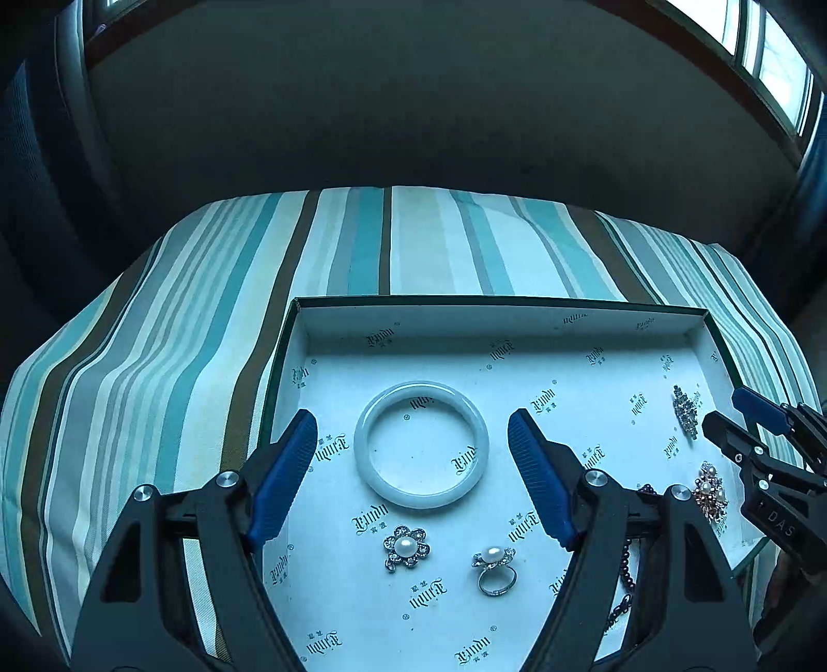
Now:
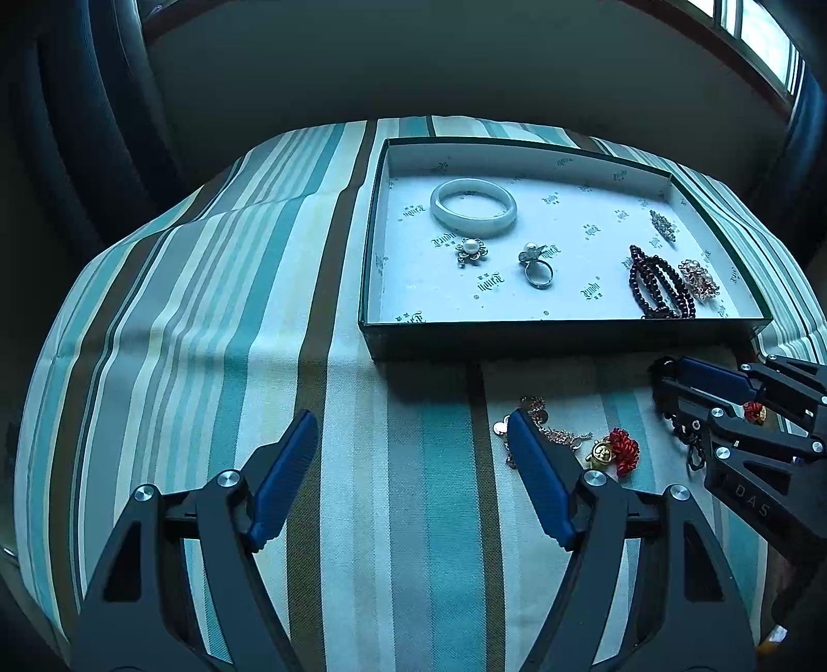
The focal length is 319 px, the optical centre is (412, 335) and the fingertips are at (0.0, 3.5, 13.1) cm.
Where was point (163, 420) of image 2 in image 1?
out of view
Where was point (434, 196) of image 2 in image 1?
[363, 425]
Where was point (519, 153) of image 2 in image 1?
[504, 313]
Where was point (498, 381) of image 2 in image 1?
out of view
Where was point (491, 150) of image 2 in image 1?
[459, 311]
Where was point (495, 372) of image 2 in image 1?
out of view
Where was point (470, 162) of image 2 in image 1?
[426, 329]
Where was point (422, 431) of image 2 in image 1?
out of view
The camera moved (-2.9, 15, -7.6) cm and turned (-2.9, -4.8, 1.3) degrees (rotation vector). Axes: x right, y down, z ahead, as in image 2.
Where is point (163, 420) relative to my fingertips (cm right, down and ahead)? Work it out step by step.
Match in image 1: out of view, so can't triangulate
Depth ≈ 14.9 cm
Right of the camera ≈ -15.6 cm
Down from the camera ≈ 5.3 cm
From the fingertips = (right, down, depth) - fingertips = (-15.6, 5.3, 14.9) - (0.0, 3.5, 13.1) = (-15.6, 1.8, 1.8) cm
Is that point where the fingertips would close? no
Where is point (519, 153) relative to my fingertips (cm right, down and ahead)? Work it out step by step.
Match in image 1: (504, 313)
Lens distortion: too large to triangulate
Depth ≈ 25.5 cm
Right of the camera ≈ 10.2 cm
Down from the camera ≈ -17.3 cm
From the fingertips = (right, down, depth) - fingertips = (10.2, -17.3, 25.5) - (0.0, 3.5, 13.1) = (10.2, -20.8, 12.4) cm
Is that point where the fingertips would close? no
